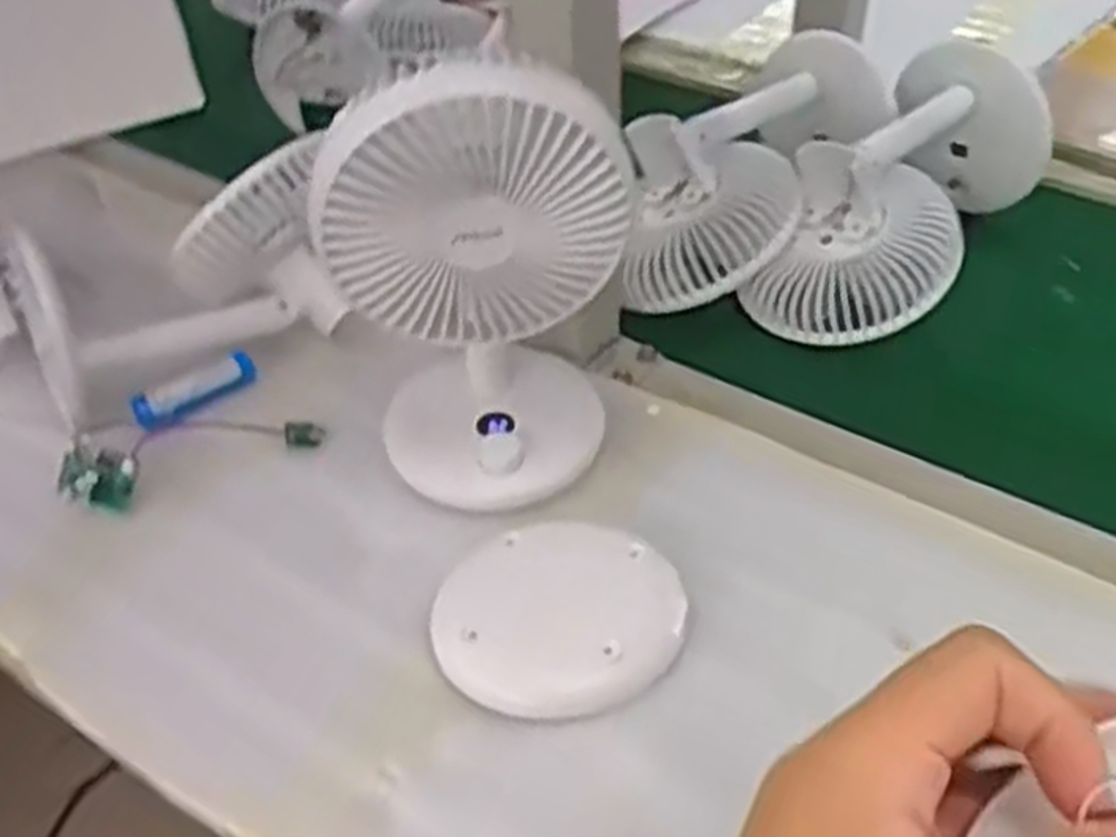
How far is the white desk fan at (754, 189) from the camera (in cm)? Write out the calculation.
Edges: (626, 255), (894, 113)
Real size ≈ 18.2 cm
Size in pixels = sqrt((894 - 626)^2 + (255 - 113)^2) = 303 px
Focal length ≈ 1190 px
Distance = focal length * real size / size in pixels = 1190 * 18.2 / 303 = 71.5 cm
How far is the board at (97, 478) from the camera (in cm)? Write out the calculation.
Edges: (60, 467), (135, 486)
Real size ≈ 3.8 cm
Size in pixels = sqrt((135 - 60)^2 + (486 - 467)^2) = 77 px
Distance = focal length * real size / size in pixels = 1190 * 3.8 / 77 = 58.7 cm
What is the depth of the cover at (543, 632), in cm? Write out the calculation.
Edges: (429, 616), (687, 616)
Real size ≈ 10.9 cm
Size in pixels = 687 - 429 = 258 px
Distance = focal length * real size / size in pixels = 1190 * 10.9 / 258 = 50.3 cm
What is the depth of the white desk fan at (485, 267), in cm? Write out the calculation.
Edges: (470, 59), (470, 512)
Real size ≈ 20.0 cm
Size in pixels = 512 - 59 = 453 px
Distance = focal length * real size / size in pixels = 1190 * 20.0 / 453 = 52.5 cm
